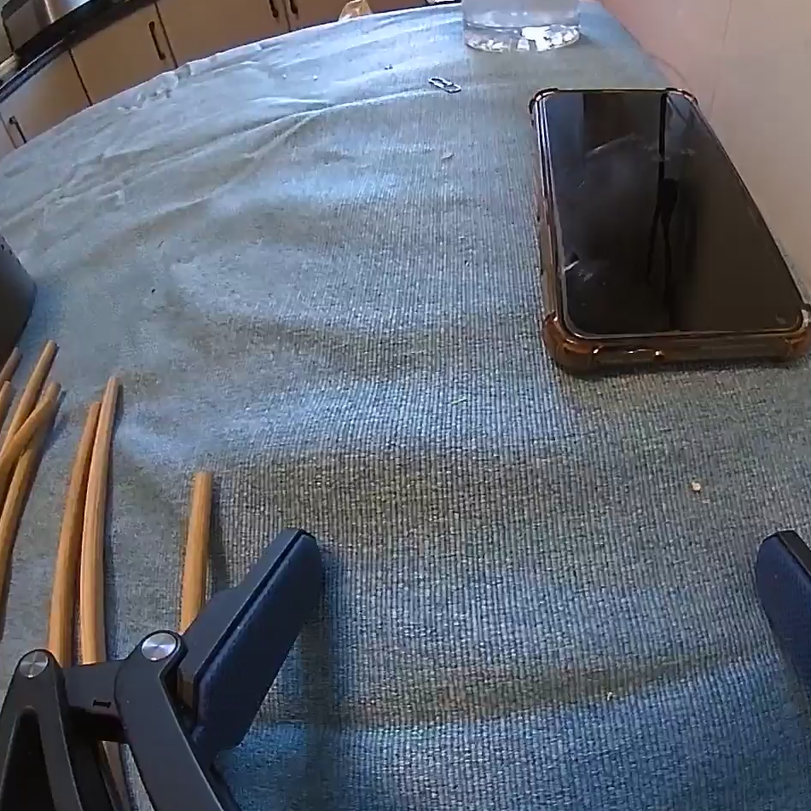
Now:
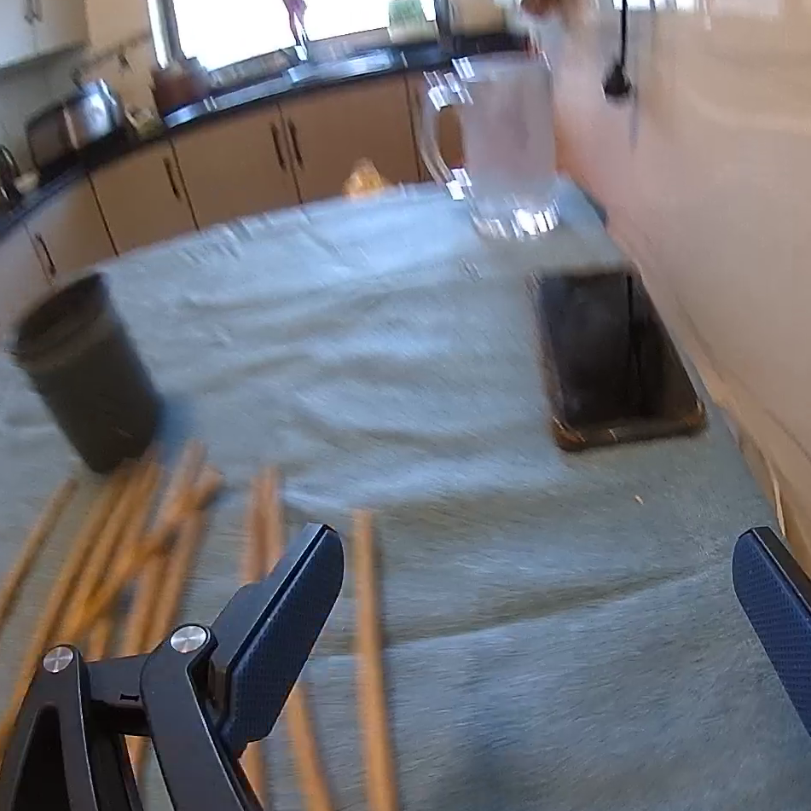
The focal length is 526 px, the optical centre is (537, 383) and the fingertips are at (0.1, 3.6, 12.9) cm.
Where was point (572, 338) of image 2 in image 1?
[588, 195]
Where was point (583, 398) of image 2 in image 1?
[601, 271]
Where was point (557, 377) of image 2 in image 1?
[561, 238]
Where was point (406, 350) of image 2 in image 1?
[332, 191]
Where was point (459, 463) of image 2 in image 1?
[378, 388]
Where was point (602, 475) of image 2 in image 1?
[629, 426]
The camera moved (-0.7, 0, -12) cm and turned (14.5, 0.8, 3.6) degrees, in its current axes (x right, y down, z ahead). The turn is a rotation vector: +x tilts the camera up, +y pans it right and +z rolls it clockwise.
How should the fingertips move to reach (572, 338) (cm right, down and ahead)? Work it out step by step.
In image 1: (588, 195)
Lens distortion: too large to triangulate
Estimated depth ≈ 31.6 cm
Right of the camera = (x - centre x) * depth / focal length = (572 - 537) * 31.6 / 526 = 2.1 cm
Down from the camera = (y - centre y) * depth / focal length = (338 - 383) * 31.6 / 526 = -2.7 cm
From the fingertips = (right, down, depth) - fingertips = (2.1, -2.7, 31.6) - (0.1, 3.6, 12.9) = (2.0, -6.3, 18.7) cm
Would closing now pinch that exact spot? no
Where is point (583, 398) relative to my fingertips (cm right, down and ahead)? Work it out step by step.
In image 1: (601, 271)
Lens distortion: small
With the camera's turn undone = (601, 271) rotated by (-14.5, -0.8, -3.6) degrees = (589, 402)
Disparity in x = 589 - 583 = 6 px, too small to triangulate
Estimated depth ≈ 27.7 cm
Right of the camera = (x - centre x) * depth / focal length = (583 - 537) * 27.7 / 526 = 2.4 cm
Down from the camera = (y - centre y) * depth / focal length = (398 - 383) * 27.7 / 526 = 0.8 cm
From the fingertips = (right, down, depth) - fingertips = (2.4, 0.8, 27.7) - (0.1, 3.6, 12.9) = (2.3, -2.8, 14.8) cm
Would closing now pinch that exact spot? no
